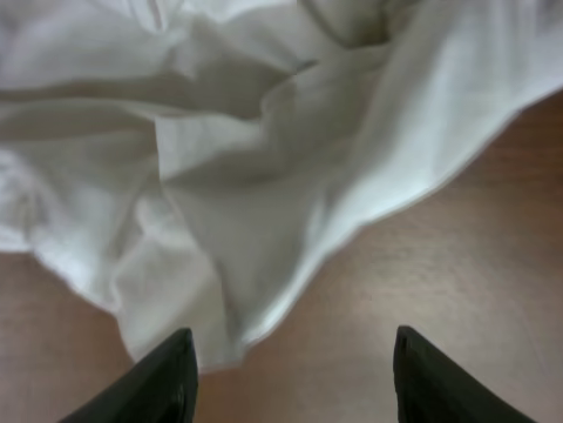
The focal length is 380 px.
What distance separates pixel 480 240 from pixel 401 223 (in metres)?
0.051

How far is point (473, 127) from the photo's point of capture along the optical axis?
12.6 centimetres

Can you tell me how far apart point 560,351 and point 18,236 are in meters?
0.315

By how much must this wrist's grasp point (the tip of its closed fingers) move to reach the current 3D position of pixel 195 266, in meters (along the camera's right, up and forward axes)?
(-0.035, 0.014, 0.049)

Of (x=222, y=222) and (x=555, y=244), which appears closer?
(x=222, y=222)

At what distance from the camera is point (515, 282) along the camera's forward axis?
21.8cm

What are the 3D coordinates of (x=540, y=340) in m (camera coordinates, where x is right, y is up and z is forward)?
(0.170, -0.084, 0.241)

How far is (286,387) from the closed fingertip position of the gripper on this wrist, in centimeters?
13.0

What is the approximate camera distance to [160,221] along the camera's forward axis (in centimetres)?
13.9

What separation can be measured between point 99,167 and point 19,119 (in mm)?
30

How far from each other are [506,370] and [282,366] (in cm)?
15.6

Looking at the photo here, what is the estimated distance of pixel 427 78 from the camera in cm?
11.8

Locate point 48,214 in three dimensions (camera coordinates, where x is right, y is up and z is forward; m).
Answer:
(-0.073, -0.001, 0.123)

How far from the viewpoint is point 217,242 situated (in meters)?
0.138

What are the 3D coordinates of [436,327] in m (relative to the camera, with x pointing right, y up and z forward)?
(0.091, -0.067, 0.217)

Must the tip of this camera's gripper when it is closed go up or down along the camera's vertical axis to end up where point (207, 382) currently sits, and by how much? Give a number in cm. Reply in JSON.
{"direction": "down", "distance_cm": 5.4}

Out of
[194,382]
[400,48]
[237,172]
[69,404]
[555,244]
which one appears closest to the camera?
[194,382]

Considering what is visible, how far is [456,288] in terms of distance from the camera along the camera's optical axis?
0.210 meters

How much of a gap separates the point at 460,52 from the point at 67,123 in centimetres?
13.1

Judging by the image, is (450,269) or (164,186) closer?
(164,186)

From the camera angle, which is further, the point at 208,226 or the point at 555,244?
the point at 555,244

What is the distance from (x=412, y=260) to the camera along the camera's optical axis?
197 mm

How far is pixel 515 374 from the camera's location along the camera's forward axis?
0.248 m

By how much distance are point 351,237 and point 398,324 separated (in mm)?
65

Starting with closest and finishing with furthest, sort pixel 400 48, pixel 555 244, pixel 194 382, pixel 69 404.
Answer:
1. pixel 194 382
2. pixel 400 48
3. pixel 69 404
4. pixel 555 244

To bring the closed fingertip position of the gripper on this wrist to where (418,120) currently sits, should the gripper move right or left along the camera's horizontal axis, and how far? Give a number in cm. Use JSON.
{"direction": "right", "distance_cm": 4.0}

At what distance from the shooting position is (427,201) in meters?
0.186
